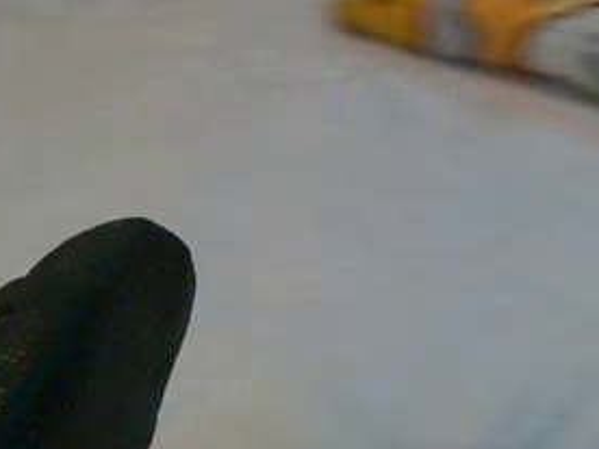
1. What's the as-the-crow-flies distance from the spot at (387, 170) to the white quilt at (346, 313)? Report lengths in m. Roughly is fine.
My estimate is 0.12m.
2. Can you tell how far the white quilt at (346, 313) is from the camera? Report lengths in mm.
Estimated at 425mm.
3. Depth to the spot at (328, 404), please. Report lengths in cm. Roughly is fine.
It's about 39cm away.
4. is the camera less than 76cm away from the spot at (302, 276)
yep
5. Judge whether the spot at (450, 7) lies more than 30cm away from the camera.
yep
